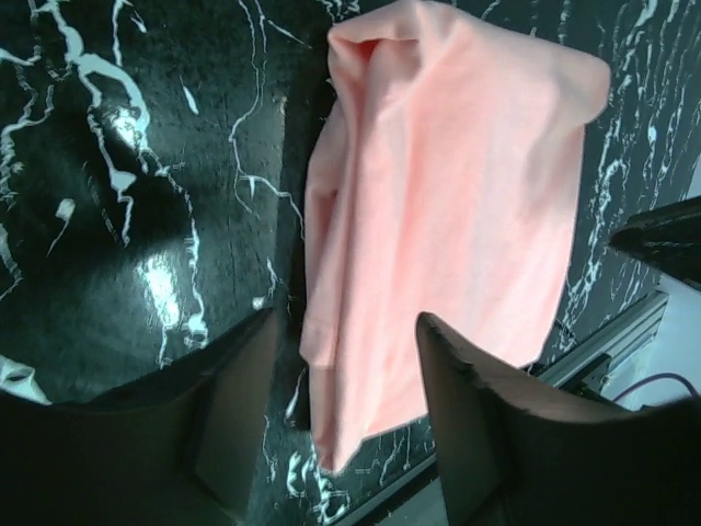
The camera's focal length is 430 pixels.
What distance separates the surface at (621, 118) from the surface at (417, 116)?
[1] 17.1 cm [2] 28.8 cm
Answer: 2
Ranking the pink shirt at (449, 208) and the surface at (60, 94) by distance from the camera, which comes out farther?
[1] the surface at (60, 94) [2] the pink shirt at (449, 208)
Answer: 2
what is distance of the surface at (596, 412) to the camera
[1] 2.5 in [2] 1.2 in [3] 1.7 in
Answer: 1
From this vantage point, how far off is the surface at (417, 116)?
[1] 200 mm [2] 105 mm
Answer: 1
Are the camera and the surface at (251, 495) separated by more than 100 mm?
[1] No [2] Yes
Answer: 2
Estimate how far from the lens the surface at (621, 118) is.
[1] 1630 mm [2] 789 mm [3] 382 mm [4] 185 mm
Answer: 3
